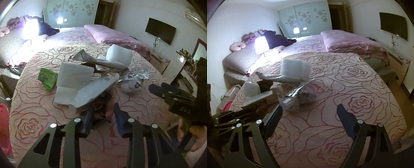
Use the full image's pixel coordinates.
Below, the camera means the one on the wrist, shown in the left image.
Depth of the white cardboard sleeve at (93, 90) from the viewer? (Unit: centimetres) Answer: approx. 12.4 cm
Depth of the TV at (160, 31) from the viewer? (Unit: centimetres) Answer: approx. 126.0 cm
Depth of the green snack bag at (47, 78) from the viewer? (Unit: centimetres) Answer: approx. 14.8 cm
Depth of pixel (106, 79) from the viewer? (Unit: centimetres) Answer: approx. 14.7 cm
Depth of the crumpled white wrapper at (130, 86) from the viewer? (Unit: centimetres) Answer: approx. 17.1 cm
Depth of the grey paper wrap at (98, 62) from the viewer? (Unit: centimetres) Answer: approx. 17.8 cm
